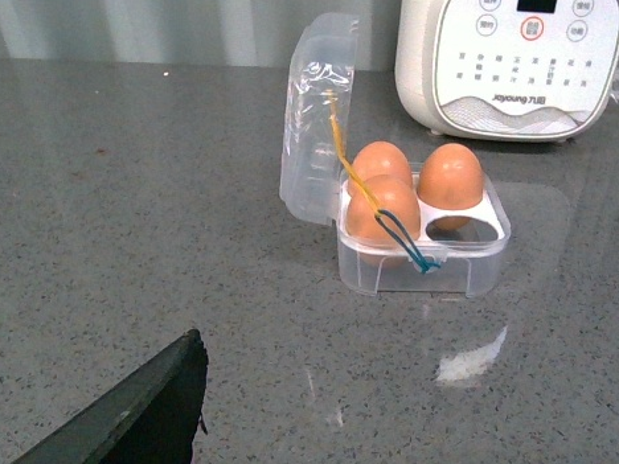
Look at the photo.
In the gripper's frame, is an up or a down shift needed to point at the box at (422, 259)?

down

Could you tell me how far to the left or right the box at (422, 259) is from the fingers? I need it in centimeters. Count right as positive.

1.8

